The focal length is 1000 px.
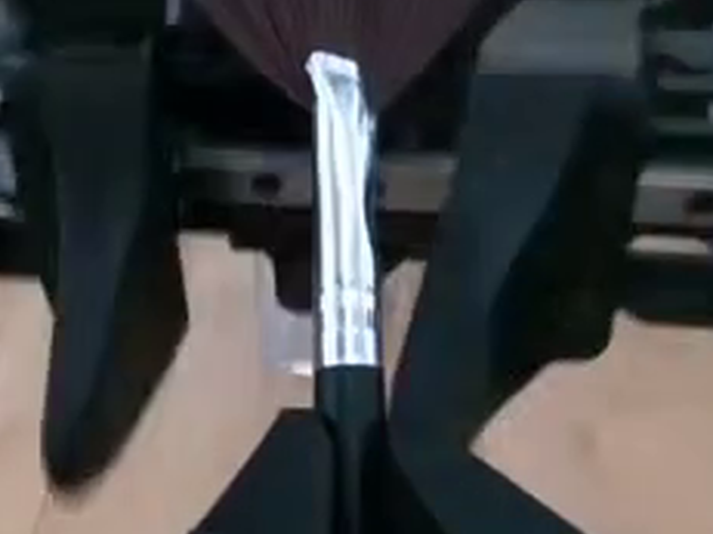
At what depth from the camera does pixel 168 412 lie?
443 millimetres

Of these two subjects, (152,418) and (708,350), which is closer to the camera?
(152,418)

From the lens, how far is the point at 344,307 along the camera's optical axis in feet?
0.360

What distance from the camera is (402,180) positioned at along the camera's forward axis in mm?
180

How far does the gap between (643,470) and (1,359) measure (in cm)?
29.8

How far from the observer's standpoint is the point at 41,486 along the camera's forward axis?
401 millimetres

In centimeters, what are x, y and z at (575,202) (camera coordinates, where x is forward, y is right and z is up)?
(16.7, 3.5, 1.0)

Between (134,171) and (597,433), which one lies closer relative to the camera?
(134,171)

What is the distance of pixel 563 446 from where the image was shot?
436 millimetres

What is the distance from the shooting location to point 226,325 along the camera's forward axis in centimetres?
50.3

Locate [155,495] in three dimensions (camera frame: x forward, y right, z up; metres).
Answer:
(0.399, -0.082, -0.093)

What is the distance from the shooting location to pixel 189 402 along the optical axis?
1.477 ft

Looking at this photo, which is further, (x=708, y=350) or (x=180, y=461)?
(x=708, y=350)

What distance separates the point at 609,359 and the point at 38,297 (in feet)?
0.961

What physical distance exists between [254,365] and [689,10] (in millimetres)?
321

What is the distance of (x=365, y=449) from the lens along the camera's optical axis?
0.101 m

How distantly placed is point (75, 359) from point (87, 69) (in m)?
0.060
